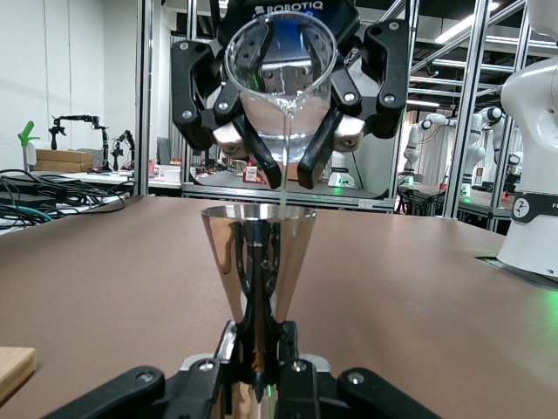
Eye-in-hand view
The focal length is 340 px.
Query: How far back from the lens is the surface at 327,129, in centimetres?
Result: 20.5
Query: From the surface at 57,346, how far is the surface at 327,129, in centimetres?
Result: 28.6
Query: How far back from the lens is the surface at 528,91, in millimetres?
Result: 622
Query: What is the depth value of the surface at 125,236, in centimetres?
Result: 65.6
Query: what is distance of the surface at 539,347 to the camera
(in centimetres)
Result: 35.3
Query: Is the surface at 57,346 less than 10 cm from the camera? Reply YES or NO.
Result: NO.
